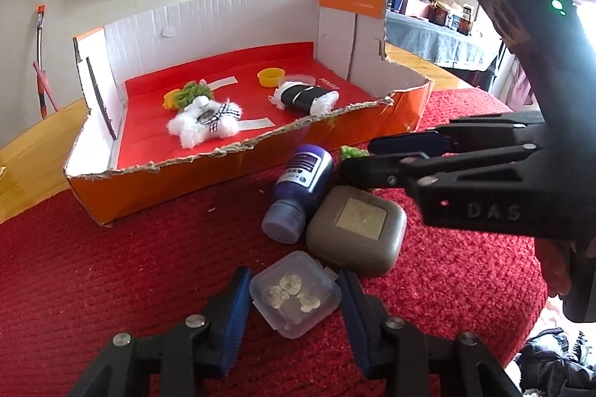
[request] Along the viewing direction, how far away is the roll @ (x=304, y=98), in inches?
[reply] Roughly 8.0 in from the viewpoint.
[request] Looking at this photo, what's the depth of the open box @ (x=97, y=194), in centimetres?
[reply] 11.6 cm, roughly.
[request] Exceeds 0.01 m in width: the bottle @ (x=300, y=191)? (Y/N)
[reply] Y
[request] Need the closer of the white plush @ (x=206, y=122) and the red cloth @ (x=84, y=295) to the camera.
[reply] Should be the red cloth.
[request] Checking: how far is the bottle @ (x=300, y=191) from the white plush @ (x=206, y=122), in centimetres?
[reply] They're about 10.4 cm apart.
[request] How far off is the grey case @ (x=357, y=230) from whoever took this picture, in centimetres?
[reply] It's roughly 12.3 cm from the lens.
